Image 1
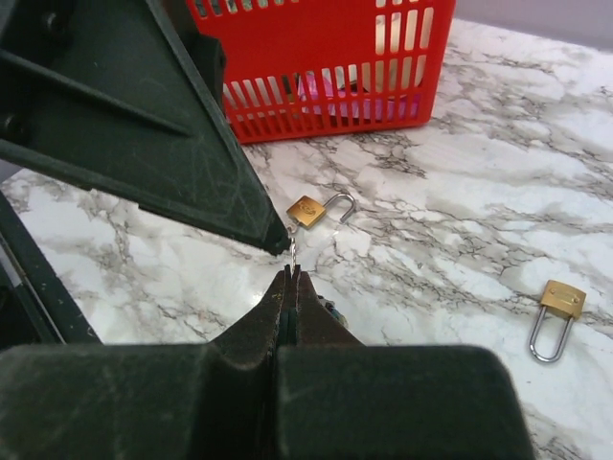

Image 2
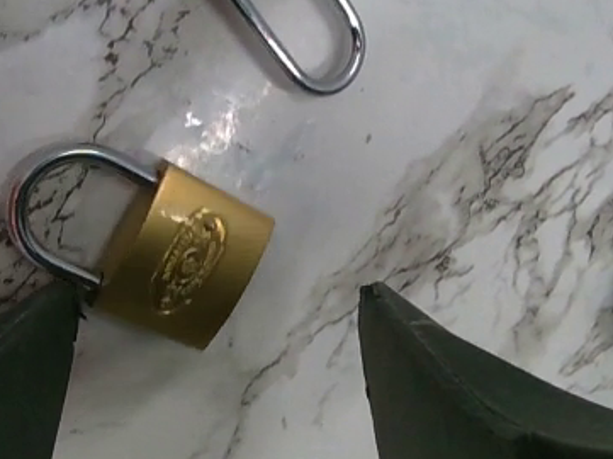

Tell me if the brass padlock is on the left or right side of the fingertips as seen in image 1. right
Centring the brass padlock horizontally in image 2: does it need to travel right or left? right
